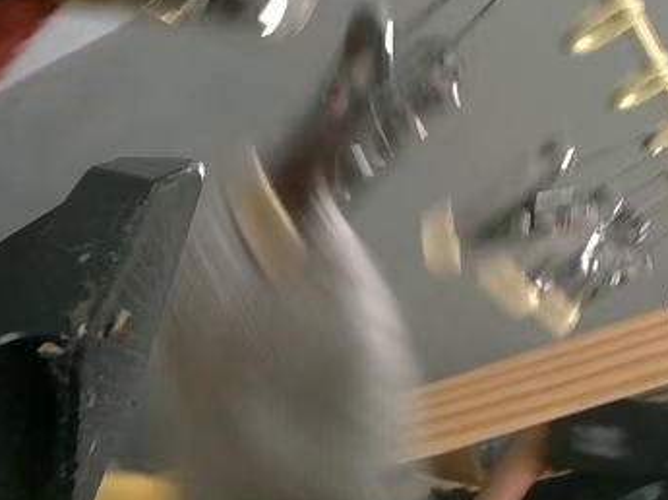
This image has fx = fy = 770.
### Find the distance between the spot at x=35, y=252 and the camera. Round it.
roughly 8 cm

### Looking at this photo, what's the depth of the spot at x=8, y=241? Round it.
roughly 8 cm

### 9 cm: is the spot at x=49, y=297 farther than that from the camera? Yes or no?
no

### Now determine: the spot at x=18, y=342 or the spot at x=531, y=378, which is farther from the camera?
the spot at x=531, y=378

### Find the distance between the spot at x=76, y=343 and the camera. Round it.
roughly 7 cm

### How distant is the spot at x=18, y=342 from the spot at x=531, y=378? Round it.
roughly 52 cm

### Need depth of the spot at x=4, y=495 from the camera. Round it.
roughly 7 cm

